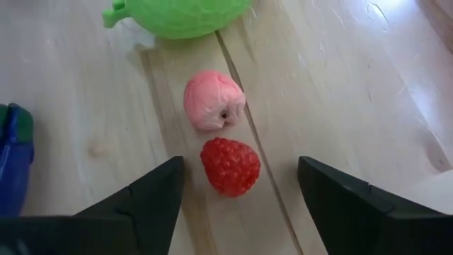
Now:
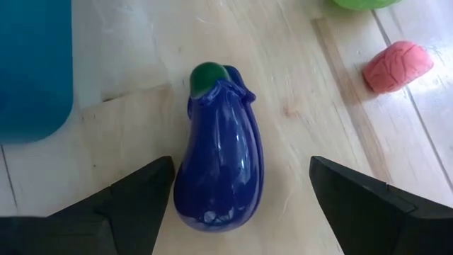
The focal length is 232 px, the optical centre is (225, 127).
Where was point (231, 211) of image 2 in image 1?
out of view
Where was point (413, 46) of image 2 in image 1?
[208, 77]
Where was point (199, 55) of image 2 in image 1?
[14, 94]
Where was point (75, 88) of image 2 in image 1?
out of view
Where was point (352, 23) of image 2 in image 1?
[190, 52]
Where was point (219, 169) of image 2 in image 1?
out of view
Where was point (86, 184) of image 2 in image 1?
out of view
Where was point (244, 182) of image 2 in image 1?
out of view
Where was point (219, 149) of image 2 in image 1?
out of view
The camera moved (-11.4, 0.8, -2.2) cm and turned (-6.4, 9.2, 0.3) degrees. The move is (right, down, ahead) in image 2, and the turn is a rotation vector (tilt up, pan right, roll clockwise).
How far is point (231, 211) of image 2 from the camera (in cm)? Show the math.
Same point in image 1: out of view, so can't triangulate
Depth ~ 8.5 cm
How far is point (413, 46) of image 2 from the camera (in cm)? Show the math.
Same point in image 1: (208, 77)
Lens distortion: small
Corrected for the turn = (208, 77) rotated by (6.4, -9.2, -0.3) degrees = (168, 48)
Disparity in x = 168 - 413 = -245 px
Pixels from centre = 168 - 225 = -57 px
Depth = (focal length * move right - pixels from centre * move ahead) / disparity = (232 * (-11.4) - (-57) * (-2.2)) / (-245) = (-2644.8 - 125.4) / (-245) = -2770.2 / (-245) = 11.3 cm
